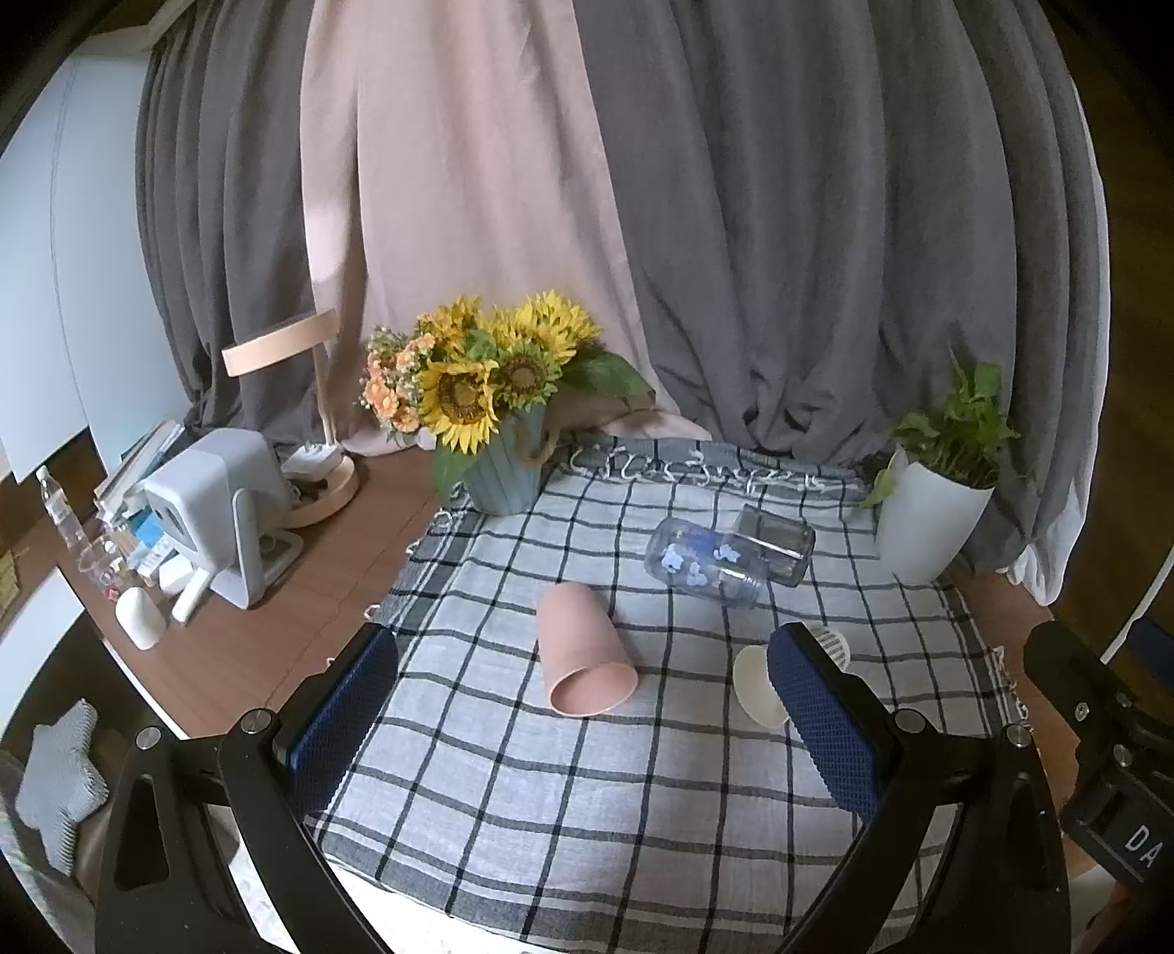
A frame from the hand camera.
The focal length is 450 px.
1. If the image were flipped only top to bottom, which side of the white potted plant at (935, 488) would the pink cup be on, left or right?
left
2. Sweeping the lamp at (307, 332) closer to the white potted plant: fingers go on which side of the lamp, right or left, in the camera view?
left
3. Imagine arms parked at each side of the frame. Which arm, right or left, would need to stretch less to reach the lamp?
left
